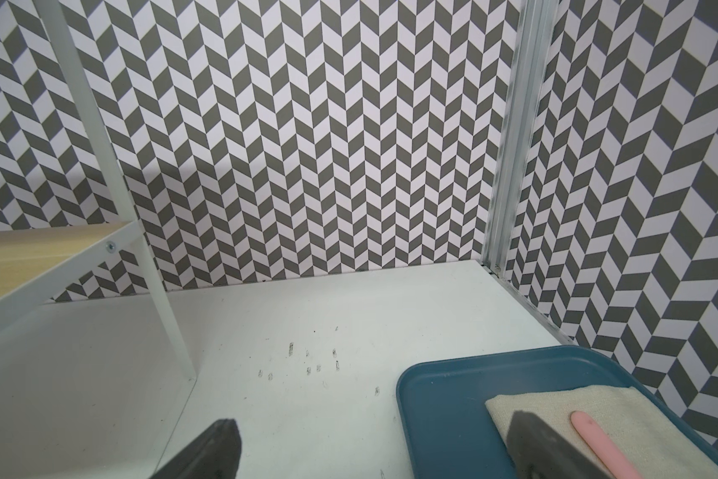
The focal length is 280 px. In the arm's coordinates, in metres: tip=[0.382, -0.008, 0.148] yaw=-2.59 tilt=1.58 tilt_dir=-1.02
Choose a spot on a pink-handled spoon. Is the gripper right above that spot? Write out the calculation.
Pink-handled spoon: pixel (603, 446)
Spot straight below the gripper: below the picture
Offset right in the picture ≈ 0.181 m
Offset up in the picture ≈ 0.068 m
Picture right, in the arm's axes = (cos(yaw), sin(yaw)) = (cos(-2.59), sin(-2.59)) = (-0.852, -0.524)
Picture up, in the arm's axes = (-sin(yaw), cos(yaw)) = (0.524, -0.852)
Move = offset right × picture right + offset up × picture up = 0.181 × (-0.852, -0.524) + 0.068 × (0.524, -0.852) = (-0.119, -0.153) m
Target = tip + move = (0.382, -0.008) + (-0.119, -0.153) = (0.263, -0.161) m
Distance to move = √((-0.119)² + (-0.153)²) = 0.194 m
Lined up (within 0.02 m)? 0.194 ≥ 0.02, so no
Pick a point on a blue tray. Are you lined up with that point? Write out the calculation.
Blue tray: pixel (433, 394)
Spot straight below the gripper: below the picture
Offset right in the picture ≈ 0.074 m
Offset up in the picture ≈ 0.130 m
Picture right, in the arm's axes = (cos(yaw), sin(yaw)) = (cos(-2.59), sin(-2.59)) = (-0.852, -0.524)
Picture up, in the arm's axes = (-sin(yaw), cos(yaw)) = (0.524, -0.852)
Move = offset right × picture right + offset up × picture up = 0.074 × (-0.852, -0.524) + 0.130 × (0.524, -0.852) = (0.005, -0.150) m
Target = tip + move = (0.382, -0.008) + (0.005, -0.150) = (0.387, -0.158) m
Distance to move = √(0.005² + (-0.150)²) = 0.150 m
Lined up (within 0.02 m)? 0.150 ≥ 0.02, so no
